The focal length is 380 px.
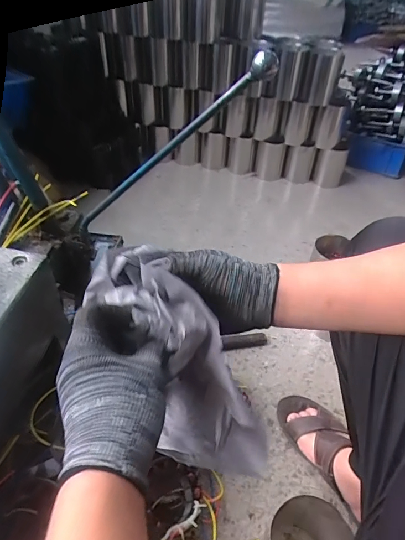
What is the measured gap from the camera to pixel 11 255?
51.5 centimetres

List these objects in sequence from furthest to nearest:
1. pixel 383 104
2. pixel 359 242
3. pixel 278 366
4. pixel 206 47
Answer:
pixel 383 104 > pixel 206 47 > pixel 278 366 > pixel 359 242

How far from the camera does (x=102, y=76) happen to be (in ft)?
4.462

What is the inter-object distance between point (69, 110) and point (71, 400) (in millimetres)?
1320

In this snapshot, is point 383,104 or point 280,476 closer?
point 280,476

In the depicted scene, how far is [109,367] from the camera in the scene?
0.276m

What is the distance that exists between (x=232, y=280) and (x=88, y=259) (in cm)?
41.4

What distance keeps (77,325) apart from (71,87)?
1.235 m

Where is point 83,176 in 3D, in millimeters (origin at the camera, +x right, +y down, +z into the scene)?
(-476, -375, 1523)

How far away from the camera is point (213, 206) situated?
1467mm

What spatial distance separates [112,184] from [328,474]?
131.5 cm

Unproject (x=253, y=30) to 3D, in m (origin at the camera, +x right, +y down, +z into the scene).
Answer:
(0.180, -0.855, 1.359)

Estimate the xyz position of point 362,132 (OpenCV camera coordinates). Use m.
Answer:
(0.669, -0.574, 1.592)

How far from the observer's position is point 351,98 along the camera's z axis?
152.0cm

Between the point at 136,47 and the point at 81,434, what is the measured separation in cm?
149.6

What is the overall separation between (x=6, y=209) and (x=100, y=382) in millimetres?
492

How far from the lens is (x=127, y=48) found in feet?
4.637

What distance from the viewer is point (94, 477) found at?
22.3 centimetres

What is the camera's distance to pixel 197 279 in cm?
37.3

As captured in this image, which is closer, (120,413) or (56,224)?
(120,413)

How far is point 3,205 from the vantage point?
25.33 inches

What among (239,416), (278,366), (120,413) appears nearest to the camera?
(120,413)

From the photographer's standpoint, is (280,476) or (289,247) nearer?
(280,476)
